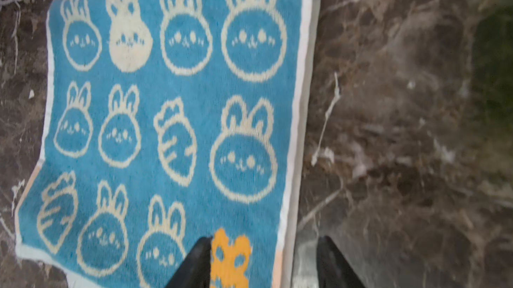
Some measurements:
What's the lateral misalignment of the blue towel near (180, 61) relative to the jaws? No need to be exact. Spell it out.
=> Left by six centimetres.
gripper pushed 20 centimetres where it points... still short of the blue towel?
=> No.
